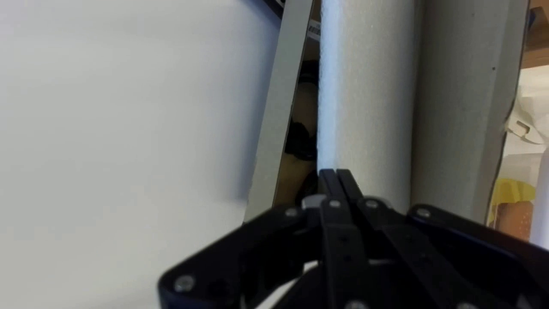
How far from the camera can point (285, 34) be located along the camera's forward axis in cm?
25.4

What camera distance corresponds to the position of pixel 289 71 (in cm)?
24.4

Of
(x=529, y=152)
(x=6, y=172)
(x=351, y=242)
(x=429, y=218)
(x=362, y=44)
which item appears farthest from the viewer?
(x=529, y=152)

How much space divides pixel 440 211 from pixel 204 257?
0.294ft

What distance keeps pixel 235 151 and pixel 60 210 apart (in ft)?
0.476

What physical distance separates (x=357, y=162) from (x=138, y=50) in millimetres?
196

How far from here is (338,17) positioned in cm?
17.3

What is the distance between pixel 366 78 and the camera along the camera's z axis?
0.589ft

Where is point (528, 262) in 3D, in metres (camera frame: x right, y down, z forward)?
(0.075, 0.032, 0.093)

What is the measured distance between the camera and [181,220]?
10.90 inches

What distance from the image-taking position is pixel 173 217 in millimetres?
275

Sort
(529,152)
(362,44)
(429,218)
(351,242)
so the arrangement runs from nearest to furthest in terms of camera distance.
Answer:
1. (351,242)
2. (429,218)
3. (362,44)
4. (529,152)

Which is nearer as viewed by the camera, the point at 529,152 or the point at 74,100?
the point at 74,100

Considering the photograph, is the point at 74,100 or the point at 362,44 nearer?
the point at 362,44

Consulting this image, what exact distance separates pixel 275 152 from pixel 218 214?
0.090 metres

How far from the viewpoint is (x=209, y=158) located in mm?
282

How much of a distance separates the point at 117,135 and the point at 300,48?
16.1 centimetres

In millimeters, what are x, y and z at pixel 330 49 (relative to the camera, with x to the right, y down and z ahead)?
(30, -60, 175)

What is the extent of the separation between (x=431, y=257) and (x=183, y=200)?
22.5 cm

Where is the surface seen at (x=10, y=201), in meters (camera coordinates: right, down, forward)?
(-0.196, 0.034, 0.232)

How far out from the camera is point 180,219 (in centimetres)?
27.6

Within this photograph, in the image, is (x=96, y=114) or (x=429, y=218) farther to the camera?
(x=96, y=114)

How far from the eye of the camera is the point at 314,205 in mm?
132
